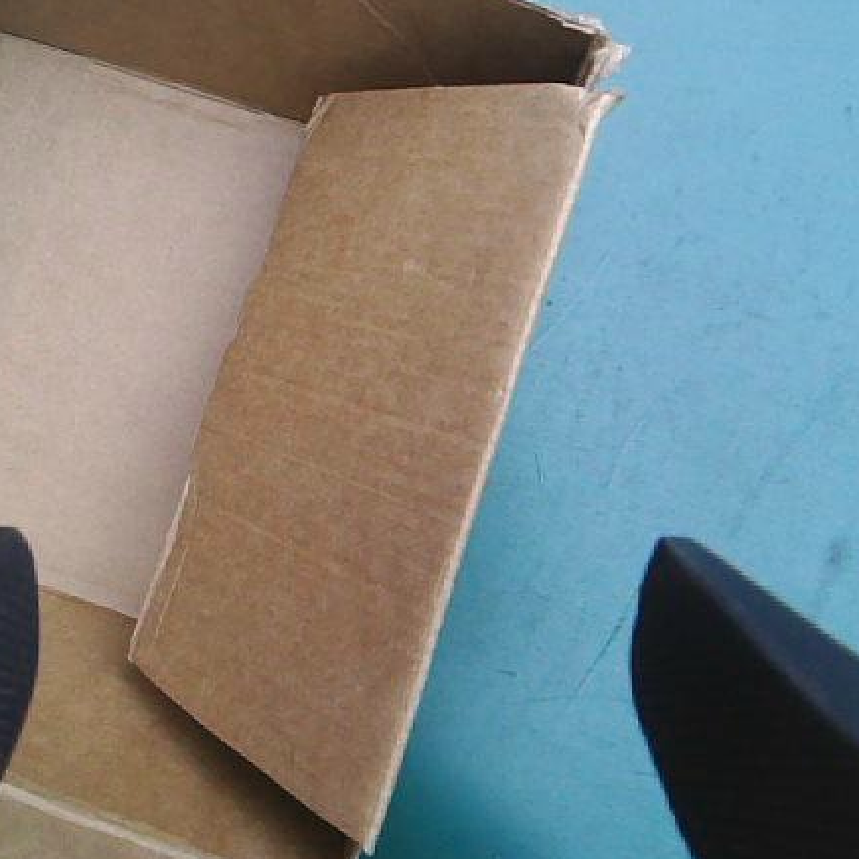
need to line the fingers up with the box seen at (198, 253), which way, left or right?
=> left
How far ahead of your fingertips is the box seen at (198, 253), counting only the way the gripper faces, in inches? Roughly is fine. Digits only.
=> 9
